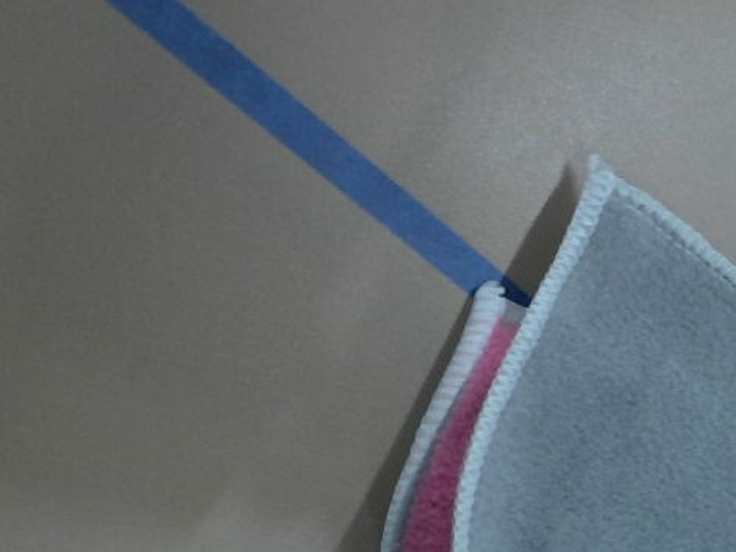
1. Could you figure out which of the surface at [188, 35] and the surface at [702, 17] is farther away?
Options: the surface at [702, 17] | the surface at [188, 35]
the surface at [702, 17]
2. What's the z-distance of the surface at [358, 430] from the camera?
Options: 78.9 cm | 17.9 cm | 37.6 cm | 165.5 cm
17.9 cm
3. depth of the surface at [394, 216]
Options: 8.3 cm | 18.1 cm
18.1 cm
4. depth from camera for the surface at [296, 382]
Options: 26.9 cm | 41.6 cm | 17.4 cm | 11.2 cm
17.4 cm
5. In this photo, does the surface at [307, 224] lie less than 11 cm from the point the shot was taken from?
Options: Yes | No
No
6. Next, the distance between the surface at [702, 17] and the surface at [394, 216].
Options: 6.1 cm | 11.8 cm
11.8 cm
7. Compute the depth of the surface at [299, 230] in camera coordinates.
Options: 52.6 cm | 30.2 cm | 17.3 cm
17.3 cm
